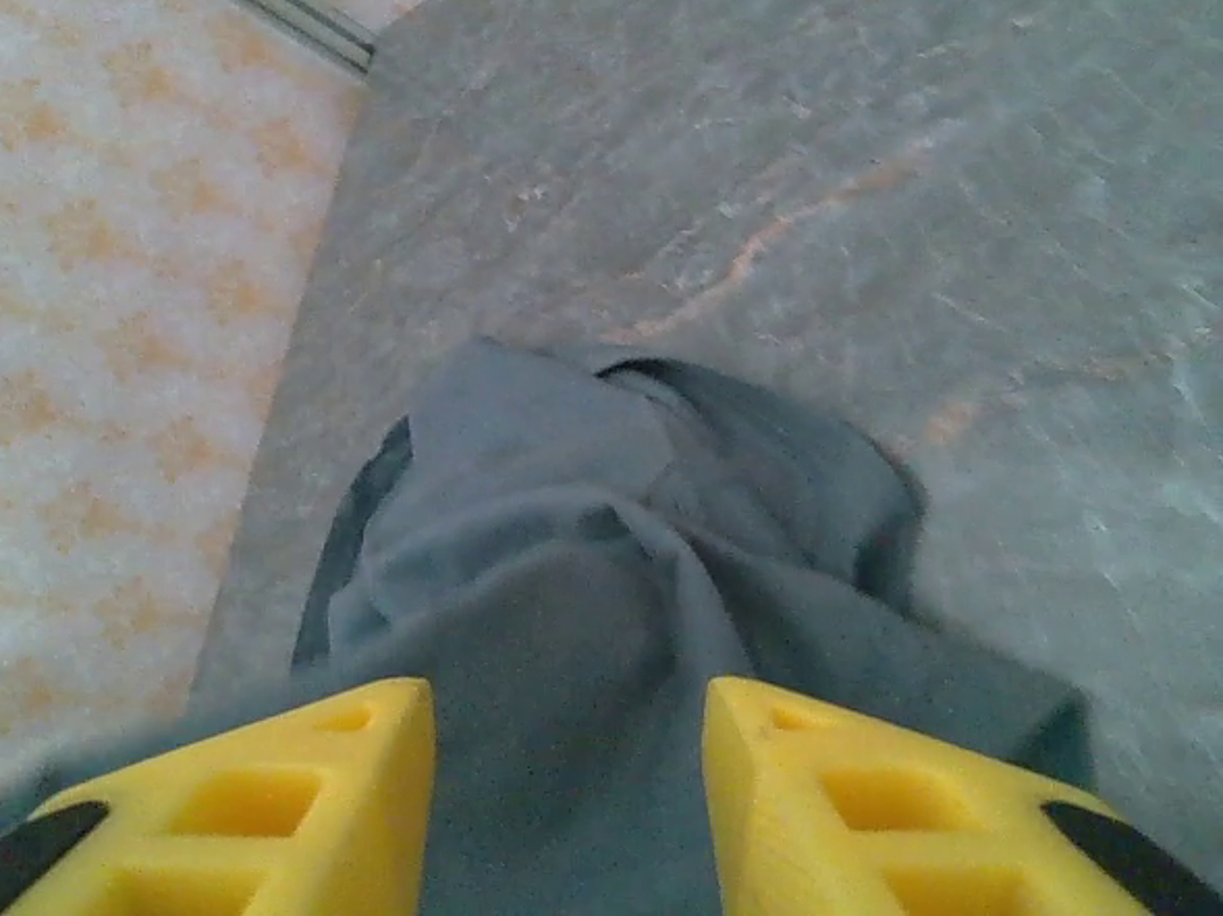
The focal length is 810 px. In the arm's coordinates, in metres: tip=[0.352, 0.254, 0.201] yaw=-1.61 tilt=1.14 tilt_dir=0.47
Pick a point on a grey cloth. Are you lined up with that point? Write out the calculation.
Grey cloth: at (704, 561)
Where the gripper would land if lowered straight down: (1084, 765)
Gap right in the picture ≈ -0.078 m
Gap up in the picture ≈ 0.061 m
Picture right, in the arm's axes = (cos(yaw), sin(yaw)) = (cos(-1.61), sin(-1.61)) = (-0.039, -0.999)
Picture up, in the arm's axes = (-sin(yaw), cos(yaw)) = (0.999, -0.039)
Move = gap right * picture right + gap up * picture up = -0.078 * (-0.039, -0.999) + 0.061 * (0.999, -0.039) = (0.064, 0.076) m
New position = tip + move = (0.352, 0.254) + (0.064, 0.076) = (0.416, 0.330) m
Distance to move = sqrt(0.064^2 + 0.076^2) = 0.099 m
Lined up (within 0.02 m)? 0.099 >= 0.02, so no
